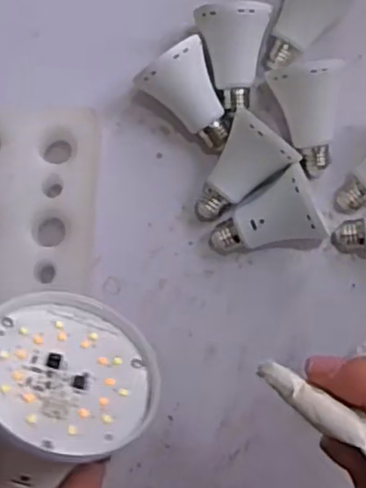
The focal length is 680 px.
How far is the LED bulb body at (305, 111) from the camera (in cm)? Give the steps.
Edge pixels: (329, 59), (311, 178)
Actual span ~ 10.0 cm
Apparent span = sqrt((329 - 311)**2 + (178 - 59)**2) = 120 px
Distance = focal length * actual span / apparent span = 680 * 10.0 / 120 = 56.7 cm
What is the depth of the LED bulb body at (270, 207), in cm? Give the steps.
Edge pixels: (215, 250), (307, 177)
Actual span ~ 9.5 cm
Apparent span = sqrt((307 - 215)**2 + (250 - 177)**2) = 117 px
Distance = focal length * actual span / apparent span = 680 * 9.5 / 117 = 55.2 cm
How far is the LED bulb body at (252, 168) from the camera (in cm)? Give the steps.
Edge pixels: (196, 216), (294, 148)
Actual span ~ 9.8 cm
Apparent span = sqrt((294 - 196)**2 + (216 - 148)**2) = 119 px
Distance = focal length * actual span / apparent span = 680 * 9.8 / 119 = 56.0 cm
